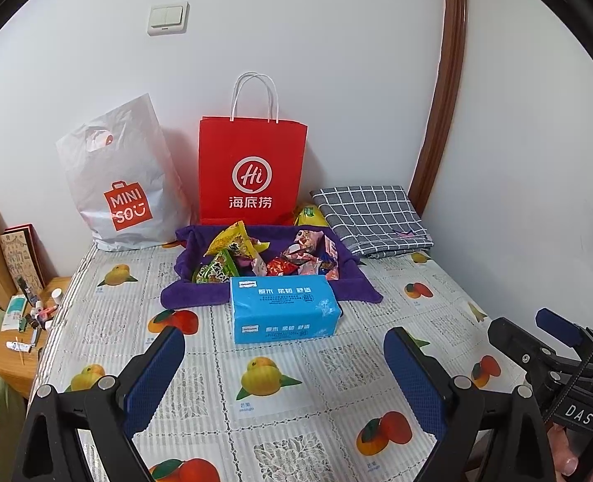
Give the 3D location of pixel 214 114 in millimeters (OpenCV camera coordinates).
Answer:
(-187, -297, 521)

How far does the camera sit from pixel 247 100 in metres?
0.529

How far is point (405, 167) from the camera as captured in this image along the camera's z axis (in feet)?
2.550

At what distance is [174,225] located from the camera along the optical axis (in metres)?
0.511

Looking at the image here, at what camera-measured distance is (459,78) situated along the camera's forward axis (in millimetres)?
566

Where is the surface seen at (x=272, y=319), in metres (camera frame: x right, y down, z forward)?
(-0.032, 0.105, 0.330)

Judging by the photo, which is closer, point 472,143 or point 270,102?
point 270,102

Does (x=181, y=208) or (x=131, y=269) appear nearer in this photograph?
(x=131, y=269)

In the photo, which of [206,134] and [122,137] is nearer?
[122,137]

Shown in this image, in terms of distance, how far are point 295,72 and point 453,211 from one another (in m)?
0.618

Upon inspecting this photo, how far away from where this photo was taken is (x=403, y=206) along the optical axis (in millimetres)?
762

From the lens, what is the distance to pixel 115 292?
371 mm

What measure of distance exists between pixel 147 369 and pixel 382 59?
0.791 metres

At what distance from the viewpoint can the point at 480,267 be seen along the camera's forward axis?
2.025 feet

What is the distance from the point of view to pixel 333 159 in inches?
27.01

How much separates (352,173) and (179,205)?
1.599 feet

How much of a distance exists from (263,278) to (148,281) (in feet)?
0.742

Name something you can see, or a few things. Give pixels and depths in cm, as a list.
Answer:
- tabletop (272, 447): 21.4 cm
- blue tissue pack (285, 310): 33.7 cm
